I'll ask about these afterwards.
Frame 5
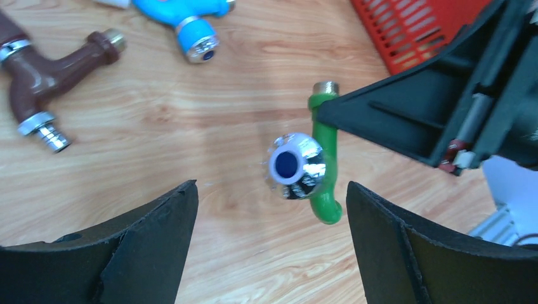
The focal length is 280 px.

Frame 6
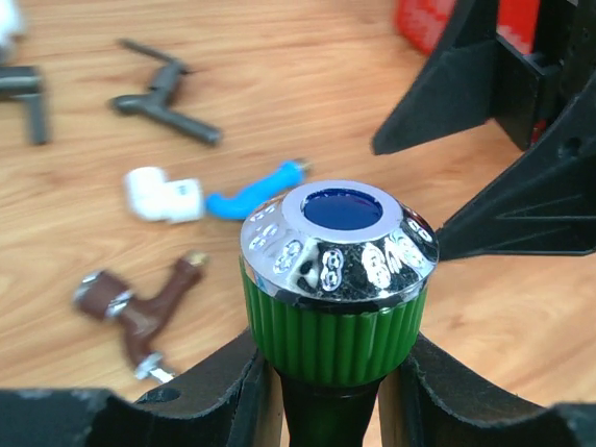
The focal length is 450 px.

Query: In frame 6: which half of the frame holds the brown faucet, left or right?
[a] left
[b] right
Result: [a] left
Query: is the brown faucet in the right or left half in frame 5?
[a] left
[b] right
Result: [a] left
